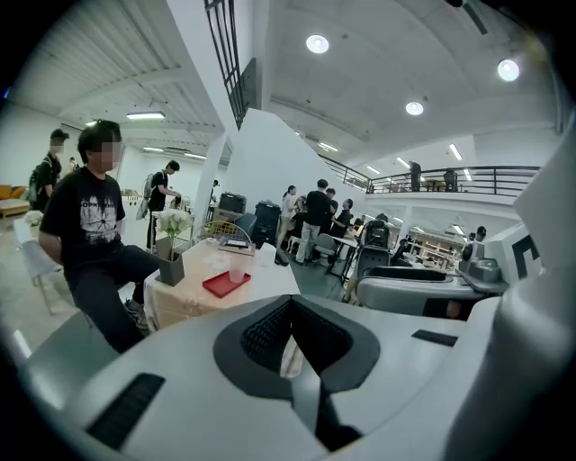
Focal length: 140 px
camera range to the spot at pixel column 195, row 264	56.3 cm
farther of the tray near column 224, row 284 and the spot at pixel column 277, row 259	the spot at pixel column 277, row 259
sensor-to-spot at pixel column 300, row 208 distance	310.2 cm
the spot at pixel column 284, row 201 depth estimate	309.4 cm
farther from lens, the cup near column 236, row 268 or the spot at pixel column 290, row 303	the cup near column 236, row 268
lens-to-spot at pixel column 299, row 301 distance	9.3 cm
